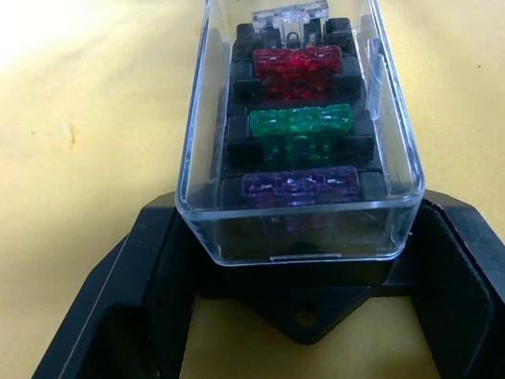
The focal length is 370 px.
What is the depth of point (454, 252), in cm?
6.4
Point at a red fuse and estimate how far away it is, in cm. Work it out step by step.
Location: (291, 74)
Edges: (256, 75), (340, 71)
Apparent span = sqrt((340 - 256)^2 + (75 - 71)^2) = 84 px
Physical span ≈ 2.2 cm
Distance = focal length * physical span / apparent span = 370 * 2.2 / 84 = 9.7 cm
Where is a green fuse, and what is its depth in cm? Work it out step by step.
Location: (295, 137)
Edges: (259, 140), (347, 132)
Apparent span = sqrt((347 - 259)^2 + (140 - 132)^2) = 88 px
Physical span ≈ 1.9 cm
Distance = focal length * physical span / apparent span = 370 * 1.9 / 88 = 8.0 cm
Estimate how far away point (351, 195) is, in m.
0.07
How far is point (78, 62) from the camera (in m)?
0.16
